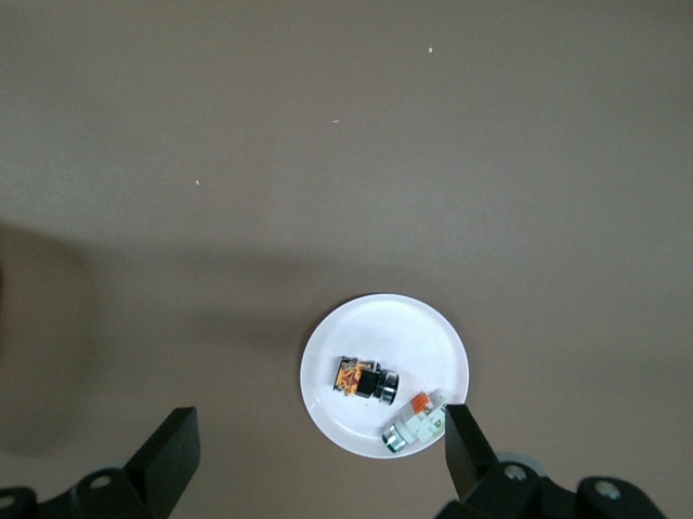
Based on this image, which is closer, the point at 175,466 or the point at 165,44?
the point at 175,466

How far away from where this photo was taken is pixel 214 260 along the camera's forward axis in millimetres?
469

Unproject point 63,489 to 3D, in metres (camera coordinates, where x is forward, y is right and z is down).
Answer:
(0.485, -0.333, 0.267)

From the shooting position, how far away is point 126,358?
0.476m

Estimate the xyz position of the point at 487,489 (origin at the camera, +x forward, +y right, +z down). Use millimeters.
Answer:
(98, 33, 54)

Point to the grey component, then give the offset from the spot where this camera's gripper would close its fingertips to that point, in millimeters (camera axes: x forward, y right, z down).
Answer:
(417, 421), offset (281, 84, 111)

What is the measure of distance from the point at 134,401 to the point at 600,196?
57.6 centimetres

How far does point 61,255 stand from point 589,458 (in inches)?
25.50

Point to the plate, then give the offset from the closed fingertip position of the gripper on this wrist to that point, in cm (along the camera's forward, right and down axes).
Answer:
(378, 324), offset (30.5, 4.4, 1.1)

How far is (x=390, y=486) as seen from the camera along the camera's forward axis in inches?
19.03

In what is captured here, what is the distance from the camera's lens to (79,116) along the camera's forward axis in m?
0.460

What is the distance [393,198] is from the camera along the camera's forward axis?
46.4cm

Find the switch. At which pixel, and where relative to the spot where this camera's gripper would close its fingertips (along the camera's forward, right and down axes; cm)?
(362, 380), offset (28.2, 2.5, 6.7)

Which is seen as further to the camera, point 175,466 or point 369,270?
point 369,270

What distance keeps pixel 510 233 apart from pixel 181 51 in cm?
41.4

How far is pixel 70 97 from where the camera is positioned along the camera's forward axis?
1.505 feet

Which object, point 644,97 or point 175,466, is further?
point 644,97

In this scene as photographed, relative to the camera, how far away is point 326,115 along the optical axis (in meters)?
0.458

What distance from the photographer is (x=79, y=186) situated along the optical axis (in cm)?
46.5

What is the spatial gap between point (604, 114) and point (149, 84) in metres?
0.501
